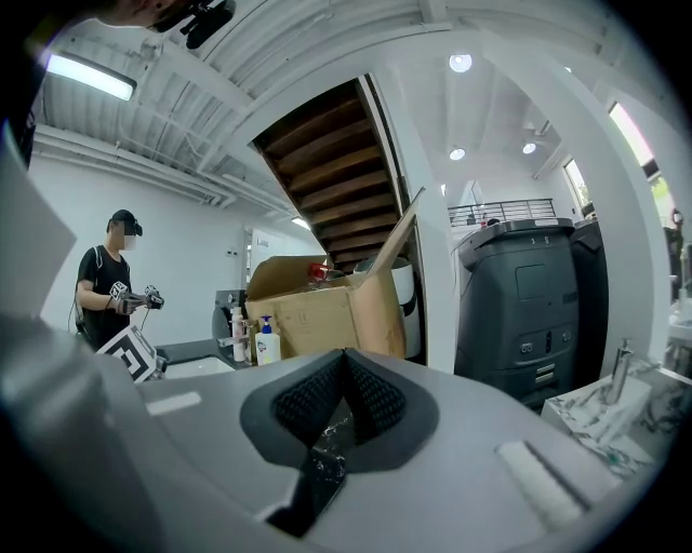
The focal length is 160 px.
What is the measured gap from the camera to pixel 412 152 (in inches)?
23.17

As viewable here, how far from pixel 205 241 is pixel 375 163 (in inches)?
100.29

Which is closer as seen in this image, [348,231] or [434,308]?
[434,308]

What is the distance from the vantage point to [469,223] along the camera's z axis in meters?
4.741

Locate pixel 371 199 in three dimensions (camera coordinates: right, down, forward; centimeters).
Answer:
(28.2, -86.3, 185.0)

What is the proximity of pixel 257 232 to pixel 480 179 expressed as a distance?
6913mm

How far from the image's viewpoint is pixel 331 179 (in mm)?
1724

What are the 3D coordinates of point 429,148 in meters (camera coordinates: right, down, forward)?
(2.306, -3.462, 3.672)

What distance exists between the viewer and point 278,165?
163.3cm

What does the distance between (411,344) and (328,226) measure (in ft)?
6.092

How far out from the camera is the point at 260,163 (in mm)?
1607

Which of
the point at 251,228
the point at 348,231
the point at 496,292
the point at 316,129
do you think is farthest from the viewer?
the point at 251,228

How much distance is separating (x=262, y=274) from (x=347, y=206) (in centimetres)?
163.1

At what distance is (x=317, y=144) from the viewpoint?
1.408 meters

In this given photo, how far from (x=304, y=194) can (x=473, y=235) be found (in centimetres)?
195.9

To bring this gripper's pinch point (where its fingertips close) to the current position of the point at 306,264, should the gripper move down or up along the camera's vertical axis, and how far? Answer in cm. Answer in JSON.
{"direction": "up", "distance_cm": 9.1}

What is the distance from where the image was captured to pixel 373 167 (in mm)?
1573

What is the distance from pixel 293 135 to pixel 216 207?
1.786 m

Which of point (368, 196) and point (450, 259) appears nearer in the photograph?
point (450, 259)

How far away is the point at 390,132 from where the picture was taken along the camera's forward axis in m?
1.469

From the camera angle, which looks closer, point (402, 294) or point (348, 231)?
point (402, 294)

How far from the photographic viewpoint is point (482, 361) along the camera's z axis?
1.720ft

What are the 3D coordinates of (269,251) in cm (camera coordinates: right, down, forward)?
(-150.3, -39.0, 296.1)

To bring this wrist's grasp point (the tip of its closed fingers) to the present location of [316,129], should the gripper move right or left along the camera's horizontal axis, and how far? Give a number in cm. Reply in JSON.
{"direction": "left", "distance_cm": 30.2}

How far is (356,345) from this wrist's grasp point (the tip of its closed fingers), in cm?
30.5

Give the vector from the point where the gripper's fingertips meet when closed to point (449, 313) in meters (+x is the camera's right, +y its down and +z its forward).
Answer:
(0.354, 0.093, 0.392)

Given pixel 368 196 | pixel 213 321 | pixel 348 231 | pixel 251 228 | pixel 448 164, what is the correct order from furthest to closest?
pixel 448 164, pixel 251 228, pixel 348 231, pixel 368 196, pixel 213 321
